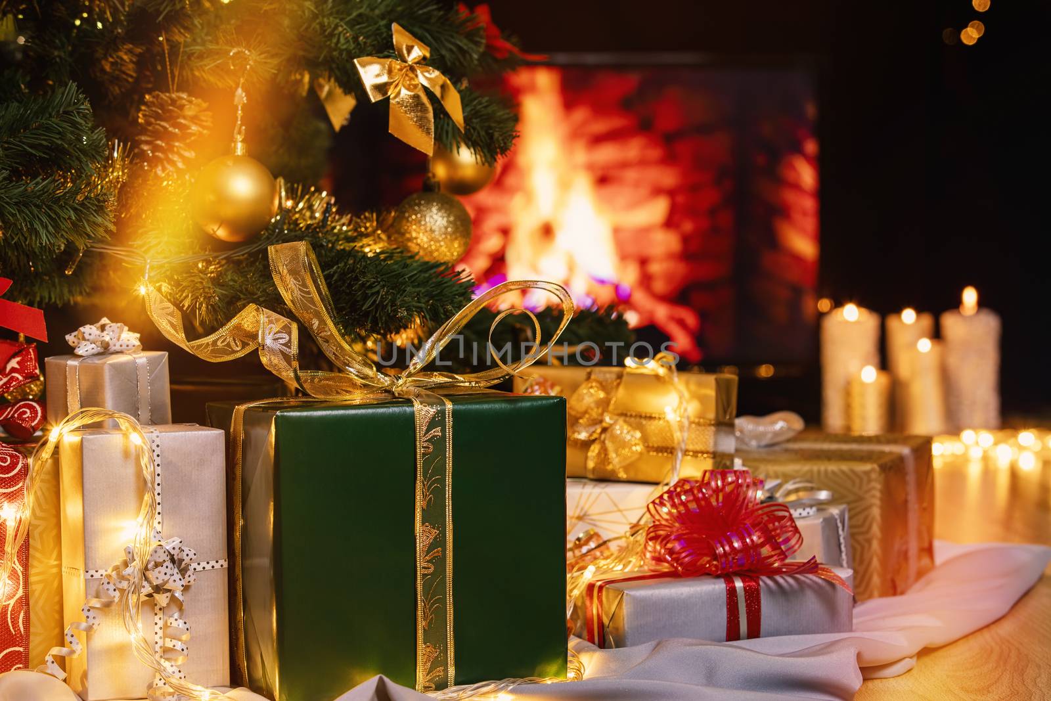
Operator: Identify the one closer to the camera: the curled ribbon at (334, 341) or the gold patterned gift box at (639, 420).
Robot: The curled ribbon.
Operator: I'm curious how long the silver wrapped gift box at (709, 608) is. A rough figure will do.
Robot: 17 centimetres.
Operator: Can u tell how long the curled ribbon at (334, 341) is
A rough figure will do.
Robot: 22 centimetres.
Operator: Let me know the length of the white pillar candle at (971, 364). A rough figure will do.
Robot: 19 centimetres.
